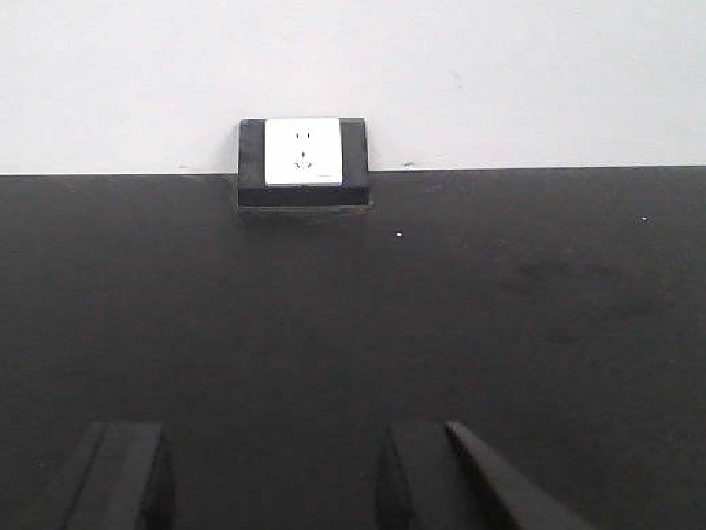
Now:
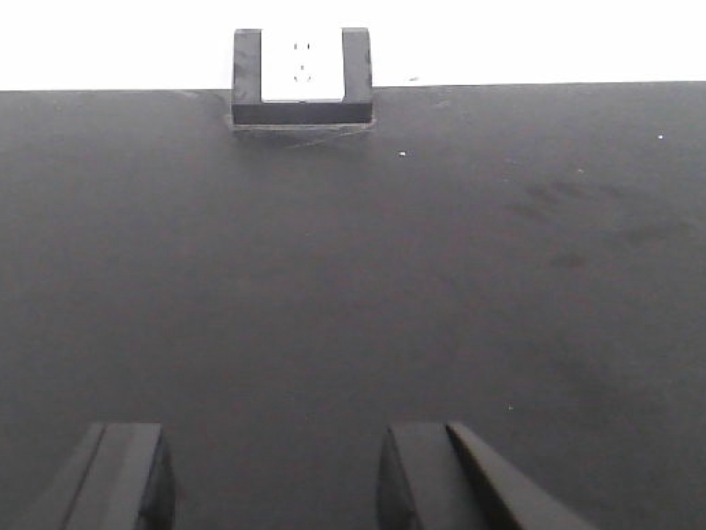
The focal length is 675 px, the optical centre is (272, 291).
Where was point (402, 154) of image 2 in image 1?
[398, 234]
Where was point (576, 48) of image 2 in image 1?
[560, 136]
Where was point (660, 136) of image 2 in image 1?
[643, 218]
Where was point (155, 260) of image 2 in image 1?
[162, 335]
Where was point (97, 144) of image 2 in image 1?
[109, 225]
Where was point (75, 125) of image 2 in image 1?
[89, 207]
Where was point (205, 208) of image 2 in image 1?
[211, 285]
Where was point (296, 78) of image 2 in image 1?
[297, 164]
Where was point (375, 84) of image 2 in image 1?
[372, 169]
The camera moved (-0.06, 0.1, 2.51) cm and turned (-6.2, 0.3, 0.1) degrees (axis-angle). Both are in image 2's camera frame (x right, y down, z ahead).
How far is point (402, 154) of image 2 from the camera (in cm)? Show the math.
Same point in image 1: (398, 234)
Lens distortion: small
Corrected for the turn = (398, 234) rotated by (6.2, -0.3, -0.1) degrees = (396, 159)
Disparity in x = 396 − 402 = -6 px, too small to triangulate
Depth by eye ≈ 66.7 cm
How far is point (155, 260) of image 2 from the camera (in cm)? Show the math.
Same point in image 1: (162, 335)
Lens distortion: small
Corrected for the turn = (162, 335) rotated by (6.2, -0.3, -0.1) degrees = (159, 262)
Disparity in x = 159 − 155 = 4 px, too small to triangulate
Depth by eye ≈ 54.4 cm
